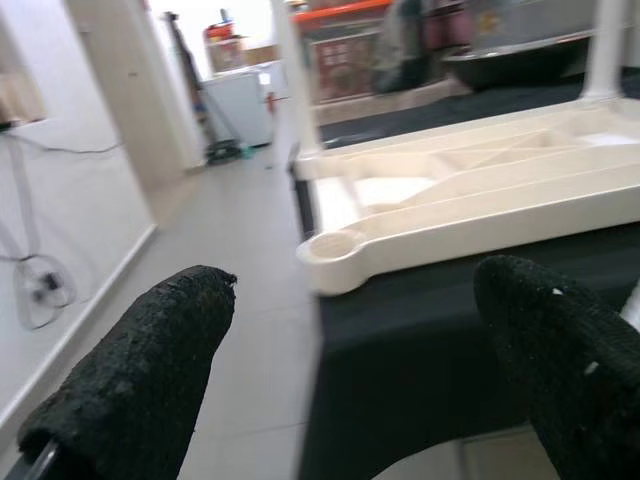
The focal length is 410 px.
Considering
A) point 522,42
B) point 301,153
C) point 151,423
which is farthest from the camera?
point 522,42

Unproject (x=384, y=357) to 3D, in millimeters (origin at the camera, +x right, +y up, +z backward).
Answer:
(36, -71, -241)

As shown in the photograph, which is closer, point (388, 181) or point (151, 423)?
point (151, 423)

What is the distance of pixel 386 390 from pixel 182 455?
0.189 metres

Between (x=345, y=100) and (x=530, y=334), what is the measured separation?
1.137 meters

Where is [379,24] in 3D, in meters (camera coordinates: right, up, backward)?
(0.143, 0.547, -1.039)

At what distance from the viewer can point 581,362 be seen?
6.3cm

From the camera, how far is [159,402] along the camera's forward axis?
6.4cm

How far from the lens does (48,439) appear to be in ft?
0.175

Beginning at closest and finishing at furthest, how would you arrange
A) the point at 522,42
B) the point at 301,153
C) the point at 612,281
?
the point at 612,281
the point at 301,153
the point at 522,42

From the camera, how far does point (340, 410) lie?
0.810 feet

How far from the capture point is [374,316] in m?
0.257

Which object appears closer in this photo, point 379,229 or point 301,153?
point 379,229

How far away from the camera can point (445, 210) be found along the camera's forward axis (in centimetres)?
31.5

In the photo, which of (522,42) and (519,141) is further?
(522,42)

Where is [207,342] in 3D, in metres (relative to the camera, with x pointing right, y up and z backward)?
(-0.023, -0.021, -0.082)

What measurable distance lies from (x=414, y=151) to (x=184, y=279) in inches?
17.47

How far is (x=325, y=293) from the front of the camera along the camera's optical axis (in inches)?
10.87

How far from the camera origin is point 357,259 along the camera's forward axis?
0.271 m

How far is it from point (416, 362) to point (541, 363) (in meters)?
0.177

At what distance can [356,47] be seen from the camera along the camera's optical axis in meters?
1.072

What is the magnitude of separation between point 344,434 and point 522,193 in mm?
227

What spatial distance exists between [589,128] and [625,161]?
0.434 ft
